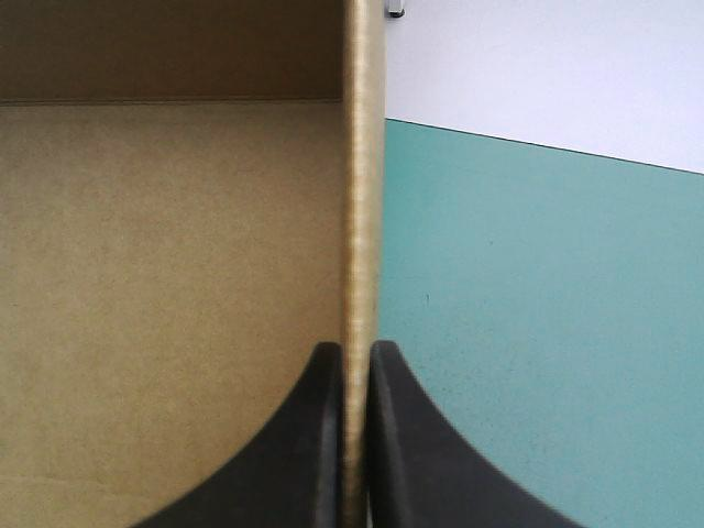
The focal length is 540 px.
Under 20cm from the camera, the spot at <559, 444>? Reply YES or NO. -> NO.
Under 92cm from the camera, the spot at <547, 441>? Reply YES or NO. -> YES.
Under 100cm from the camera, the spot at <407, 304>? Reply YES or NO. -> YES.
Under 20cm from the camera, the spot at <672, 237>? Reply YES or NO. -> NO.
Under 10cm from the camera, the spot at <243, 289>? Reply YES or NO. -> NO.
